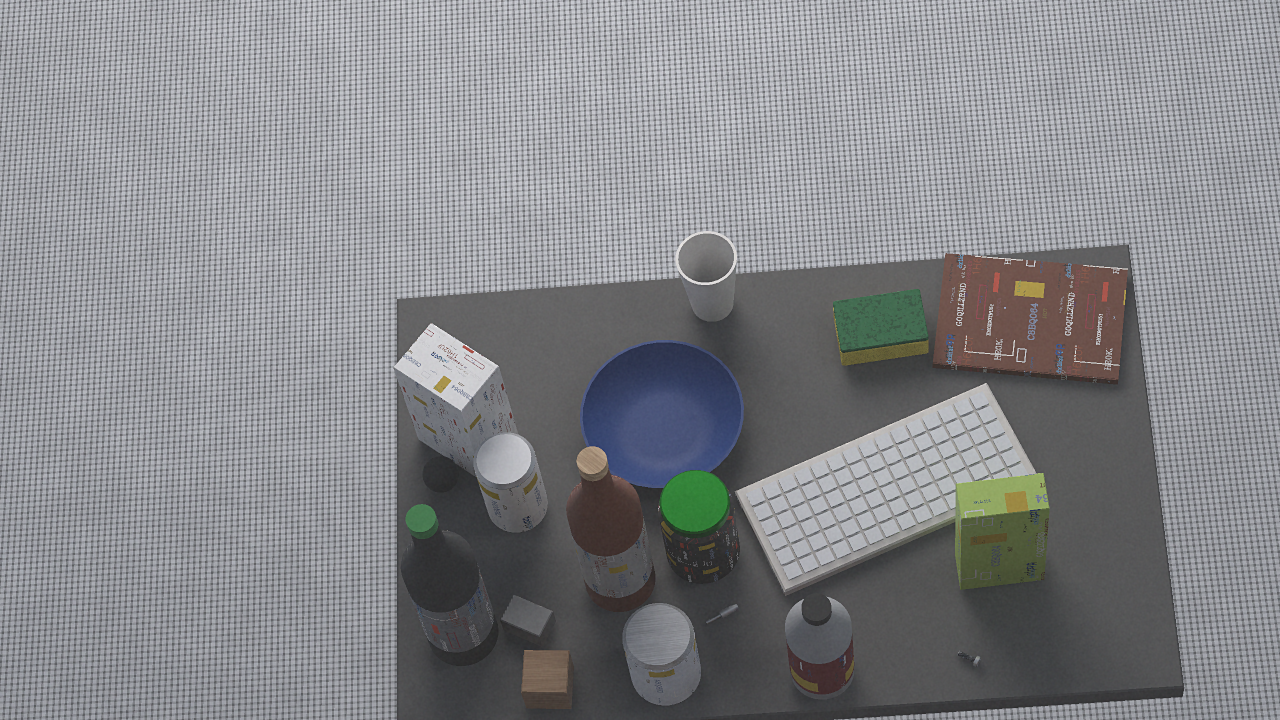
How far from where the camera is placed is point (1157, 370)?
4.092 meters

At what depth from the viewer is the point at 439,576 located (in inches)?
121.25

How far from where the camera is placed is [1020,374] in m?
3.358

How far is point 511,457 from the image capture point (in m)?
3.235

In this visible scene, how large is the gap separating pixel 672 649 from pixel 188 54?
5.456 ft

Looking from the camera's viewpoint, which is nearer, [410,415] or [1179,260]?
[410,415]

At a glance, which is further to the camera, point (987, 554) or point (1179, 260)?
point (1179, 260)

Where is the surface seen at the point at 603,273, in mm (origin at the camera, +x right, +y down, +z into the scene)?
(-50, -119, 4232)

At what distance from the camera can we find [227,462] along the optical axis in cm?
415.1

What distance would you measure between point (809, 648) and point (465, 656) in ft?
1.252

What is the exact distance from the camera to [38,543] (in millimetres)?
4121

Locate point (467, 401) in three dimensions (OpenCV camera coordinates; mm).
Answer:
(-180, 43, 3208)

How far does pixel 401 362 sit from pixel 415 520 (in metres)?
0.272

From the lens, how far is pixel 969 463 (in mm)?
3300

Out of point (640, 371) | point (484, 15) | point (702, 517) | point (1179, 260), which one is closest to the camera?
point (702, 517)

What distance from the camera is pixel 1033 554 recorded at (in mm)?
3187

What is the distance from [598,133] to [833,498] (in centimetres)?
117.0
